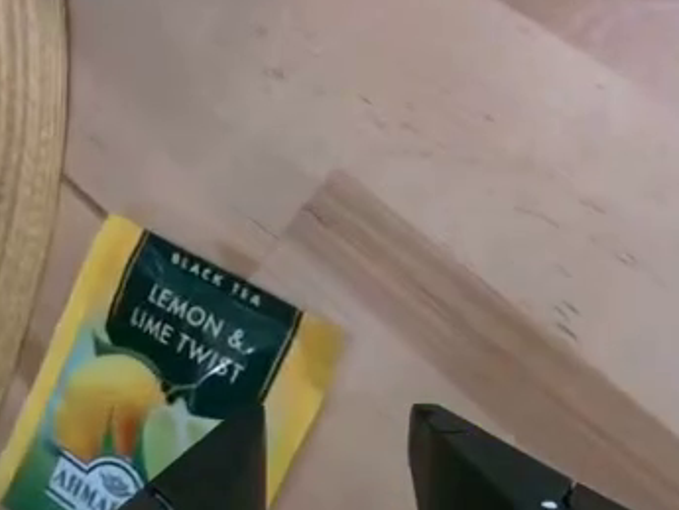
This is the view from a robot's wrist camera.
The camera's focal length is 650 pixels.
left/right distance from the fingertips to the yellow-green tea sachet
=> 1.4 in left.
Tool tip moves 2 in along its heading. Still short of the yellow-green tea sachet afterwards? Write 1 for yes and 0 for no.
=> 0
